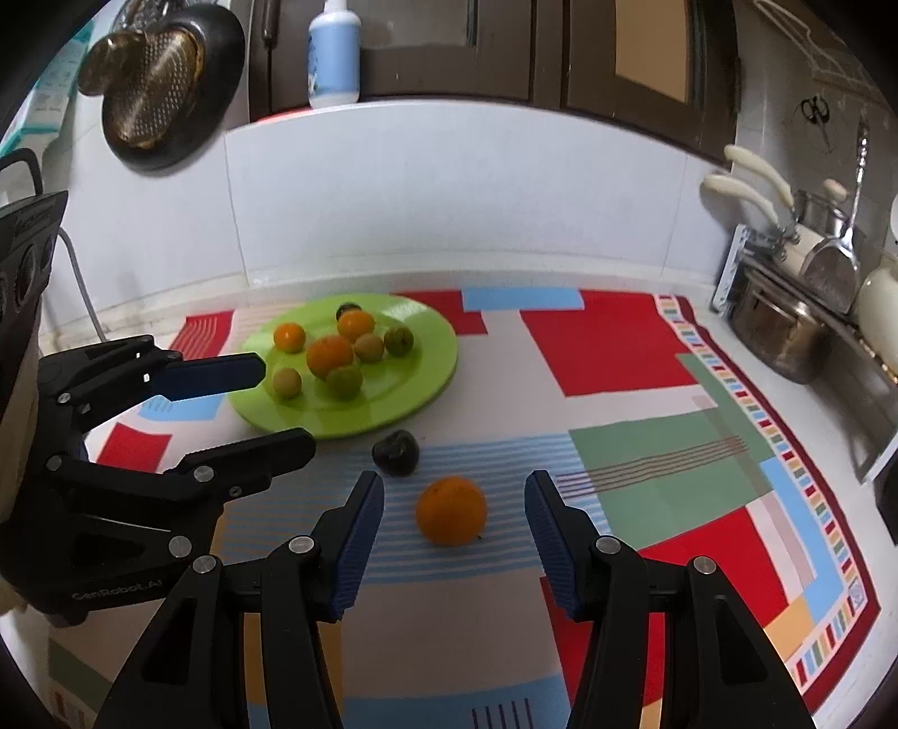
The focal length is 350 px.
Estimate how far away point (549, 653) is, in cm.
13.5
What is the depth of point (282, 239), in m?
0.349
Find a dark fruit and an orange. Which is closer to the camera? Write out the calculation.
Dark fruit: at (395, 451), depth ≈ 21.1 cm
Orange: at (450, 511), depth ≈ 17.1 cm
Depths: 17.1 < 21.1
Closer: orange
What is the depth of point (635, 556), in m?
0.069
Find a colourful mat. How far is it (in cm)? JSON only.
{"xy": [645, 425], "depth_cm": 26.4}
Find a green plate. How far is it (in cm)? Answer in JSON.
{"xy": [415, 382], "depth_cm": 27.9}
